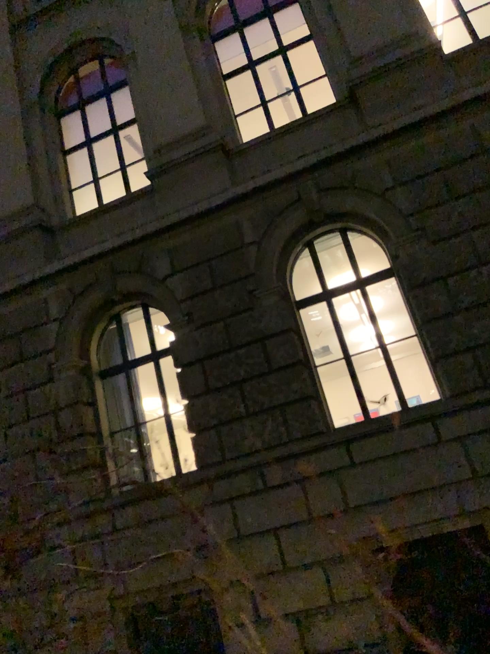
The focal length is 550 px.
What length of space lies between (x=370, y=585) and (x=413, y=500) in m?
0.19

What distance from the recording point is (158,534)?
143cm

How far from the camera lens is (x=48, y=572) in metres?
1.39

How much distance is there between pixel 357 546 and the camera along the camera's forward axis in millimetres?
972

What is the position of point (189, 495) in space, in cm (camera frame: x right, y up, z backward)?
(-13, -43, -133)

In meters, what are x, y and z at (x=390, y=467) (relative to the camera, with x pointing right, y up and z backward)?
(0.31, -0.31, -1.16)

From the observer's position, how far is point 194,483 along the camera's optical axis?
1.33m

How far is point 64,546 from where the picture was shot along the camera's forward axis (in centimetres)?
140

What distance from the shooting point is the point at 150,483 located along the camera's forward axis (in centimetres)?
135

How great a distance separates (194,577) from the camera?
144 cm

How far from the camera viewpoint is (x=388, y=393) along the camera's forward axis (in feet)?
4.77

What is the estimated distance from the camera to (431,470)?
1.27m

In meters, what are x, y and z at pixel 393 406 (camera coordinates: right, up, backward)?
(0.40, -0.23, -1.48)

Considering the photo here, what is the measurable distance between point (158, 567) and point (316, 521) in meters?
0.56
